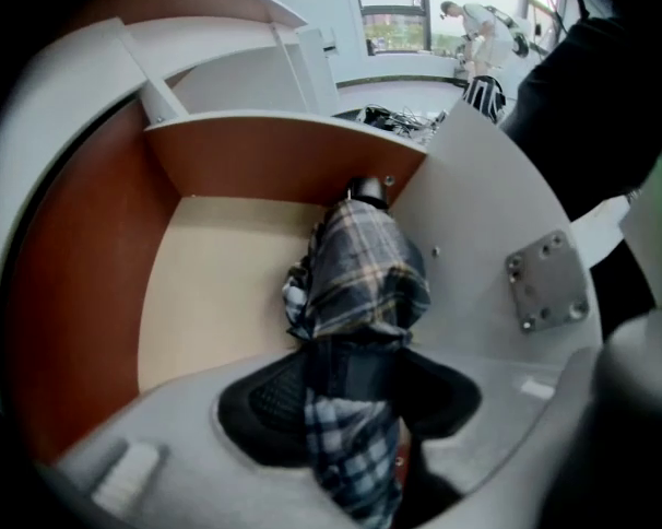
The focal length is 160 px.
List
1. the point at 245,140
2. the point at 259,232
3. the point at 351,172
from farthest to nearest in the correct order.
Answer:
the point at 259,232
the point at 351,172
the point at 245,140

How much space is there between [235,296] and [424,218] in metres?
0.187

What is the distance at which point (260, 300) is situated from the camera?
147mm

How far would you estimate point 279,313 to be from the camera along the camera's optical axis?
145 mm

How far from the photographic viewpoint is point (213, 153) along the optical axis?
0.386ft

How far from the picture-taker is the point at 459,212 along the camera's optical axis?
0.316ft

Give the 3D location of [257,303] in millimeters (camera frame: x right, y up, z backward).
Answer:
(-68, -36, -145)

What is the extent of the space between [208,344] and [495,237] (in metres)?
0.234

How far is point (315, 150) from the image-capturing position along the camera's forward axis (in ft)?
0.408

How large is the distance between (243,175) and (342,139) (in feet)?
0.336

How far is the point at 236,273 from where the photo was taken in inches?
5.91

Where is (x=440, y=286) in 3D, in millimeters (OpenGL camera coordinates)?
(84, -17, -110)

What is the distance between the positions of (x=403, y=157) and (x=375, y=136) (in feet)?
0.115

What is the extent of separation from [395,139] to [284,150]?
0.096 metres

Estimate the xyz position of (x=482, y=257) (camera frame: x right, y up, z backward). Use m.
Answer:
(0.094, 0.004, -0.080)

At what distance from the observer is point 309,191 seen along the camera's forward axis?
167 mm

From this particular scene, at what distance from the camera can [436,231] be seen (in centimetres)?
11.7

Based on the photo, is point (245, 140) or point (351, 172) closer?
point (245, 140)

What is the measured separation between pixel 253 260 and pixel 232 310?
52mm

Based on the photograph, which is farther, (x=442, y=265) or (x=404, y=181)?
(x=404, y=181)

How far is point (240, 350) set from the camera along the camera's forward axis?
0.423 feet

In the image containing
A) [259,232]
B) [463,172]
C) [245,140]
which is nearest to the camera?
[463,172]
